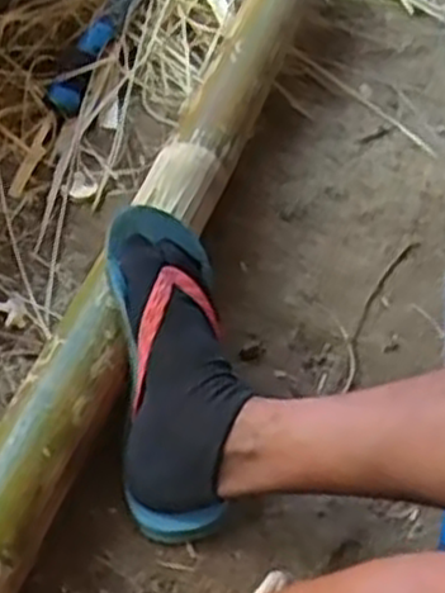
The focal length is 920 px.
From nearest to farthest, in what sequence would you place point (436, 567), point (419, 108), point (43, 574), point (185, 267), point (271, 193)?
point (436, 567) → point (43, 574) → point (185, 267) → point (271, 193) → point (419, 108)

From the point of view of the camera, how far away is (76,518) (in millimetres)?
706

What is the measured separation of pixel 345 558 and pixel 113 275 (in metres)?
0.293

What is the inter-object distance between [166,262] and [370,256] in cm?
30.8

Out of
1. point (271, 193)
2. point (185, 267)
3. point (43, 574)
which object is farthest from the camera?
point (271, 193)

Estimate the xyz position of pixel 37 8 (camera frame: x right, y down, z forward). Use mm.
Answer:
(-208, -323, 1025)

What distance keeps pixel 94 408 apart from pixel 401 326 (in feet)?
1.247

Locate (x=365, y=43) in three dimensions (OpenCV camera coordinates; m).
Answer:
(0.183, -0.324, 1.204)

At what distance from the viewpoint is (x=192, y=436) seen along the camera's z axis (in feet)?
2.173

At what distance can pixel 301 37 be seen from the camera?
1.157 metres

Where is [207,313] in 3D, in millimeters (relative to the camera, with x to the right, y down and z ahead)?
(-13, 14, 743)

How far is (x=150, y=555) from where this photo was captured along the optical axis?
0.698 meters

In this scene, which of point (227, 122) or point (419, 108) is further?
point (419, 108)

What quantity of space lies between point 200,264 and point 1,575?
309 mm

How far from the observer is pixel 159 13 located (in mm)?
1103

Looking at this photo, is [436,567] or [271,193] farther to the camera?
[271,193]

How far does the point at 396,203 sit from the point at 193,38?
32.1 cm

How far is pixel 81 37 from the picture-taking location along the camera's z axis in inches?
40.31

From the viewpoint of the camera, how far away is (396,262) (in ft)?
3.240

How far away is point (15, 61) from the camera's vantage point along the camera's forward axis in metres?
0.980

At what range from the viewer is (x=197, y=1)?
3.712ft

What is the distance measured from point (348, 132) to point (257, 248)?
0.239 m

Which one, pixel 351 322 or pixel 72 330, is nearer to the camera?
pixel 72 330
